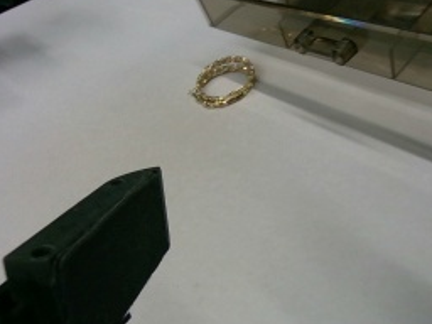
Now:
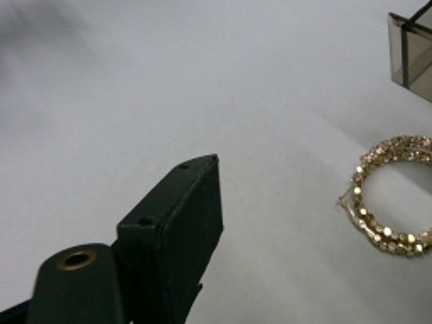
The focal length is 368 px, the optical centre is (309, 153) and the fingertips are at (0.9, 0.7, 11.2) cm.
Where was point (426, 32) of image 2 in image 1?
out of view
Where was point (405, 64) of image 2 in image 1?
[207, 13]
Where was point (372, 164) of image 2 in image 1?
[209, 75]
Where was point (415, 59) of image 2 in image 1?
[212, 9]
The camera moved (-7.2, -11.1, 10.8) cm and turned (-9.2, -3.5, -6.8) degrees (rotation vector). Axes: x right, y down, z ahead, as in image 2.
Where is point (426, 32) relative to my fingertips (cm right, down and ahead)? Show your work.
Match in image 1: out of view, so can't triangulate
Depth ≈ 10.4 cm
Right of the camera = (x - centre x) * depth / focal length = (426 - 309) * 10.4 / 368 = 3.3 cm
Down from the camera = (y - centre y) * depth / focal length = (32 - 153) * 10.4 / 368 = -3.4 cm
Offset = (right, down, depth) - fingertips = (3.3, -3.4, 10.4) - (0.9, 0.7, 11.2) = (2.4, -4.1, -0.8) cm
Between the fingers? no
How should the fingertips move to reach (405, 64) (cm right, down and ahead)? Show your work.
Match in image 1: (207, 13)
Lens distortion: small
Without the rotation = (207, 13) rotated by (9.2, 3.5, 6.8) degrees = (246, -68)
Parallax in x = 246 - 405 = -159 px
Pixels from centre = 246 - 309 = -63 px
Depth = (focal length * move right - pixels from centre * move ahead) / parallax = (368 * (-7.2) - (-63) * 10.8) / (-159) = (-2649.6 - (-680.4)) / (-159) = -1969.2 / (-159) = 12.4 cm
Right of the camera = (x - centre x) * depth / focal length = (405 - 309) * 12.4 / 368 = 3.2 cm
Down from the camera = (y - centre y) * depth / focal length = (64 - 153) * 12.4 / 368 = -3.0 cm
Offset = (right, down, depth) - fingertips = (3.2, -3.0, 12.4) - (0.9, 0.7, 11.2) = (2.3, -3.7, 1.2) cm
Between the fingers? no
